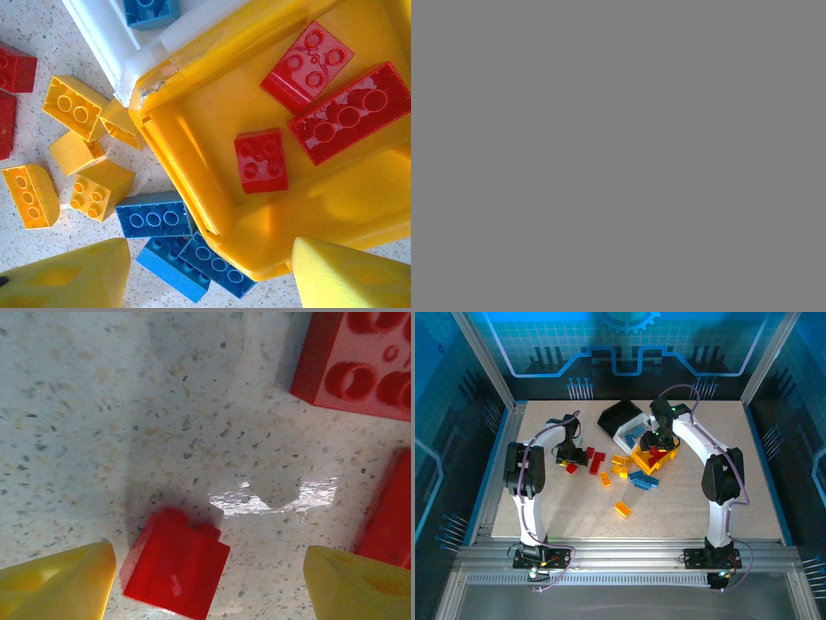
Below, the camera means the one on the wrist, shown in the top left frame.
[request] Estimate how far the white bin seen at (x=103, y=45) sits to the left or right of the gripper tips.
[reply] 2.6 inches to the left.
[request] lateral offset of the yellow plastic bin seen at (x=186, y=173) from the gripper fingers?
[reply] 0.6 inches to the left.
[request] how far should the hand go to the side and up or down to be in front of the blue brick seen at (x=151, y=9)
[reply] 1.5 inches to the left, 3.4 inches up.
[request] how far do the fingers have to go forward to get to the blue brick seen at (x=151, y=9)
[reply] 4.7 inches.
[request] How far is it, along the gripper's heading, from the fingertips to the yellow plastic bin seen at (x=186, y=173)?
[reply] 3.0 inches.
